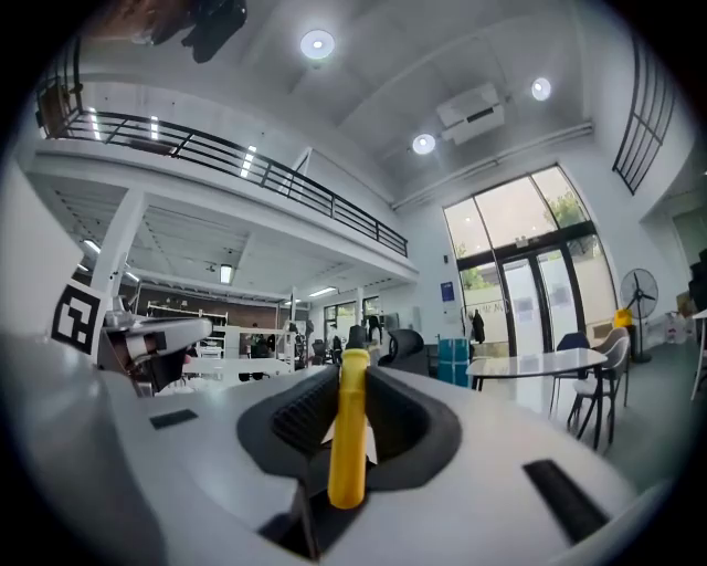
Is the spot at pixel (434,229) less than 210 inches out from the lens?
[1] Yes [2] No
[1] Yes
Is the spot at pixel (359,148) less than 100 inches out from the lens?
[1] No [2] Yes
[1] No
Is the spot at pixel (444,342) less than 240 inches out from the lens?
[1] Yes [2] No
[1] Yes
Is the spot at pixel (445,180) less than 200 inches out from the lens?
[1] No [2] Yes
[2] Yes
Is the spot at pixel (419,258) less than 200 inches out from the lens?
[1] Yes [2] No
[1] Yes
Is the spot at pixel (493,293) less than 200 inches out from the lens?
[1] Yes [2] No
[1] Yes
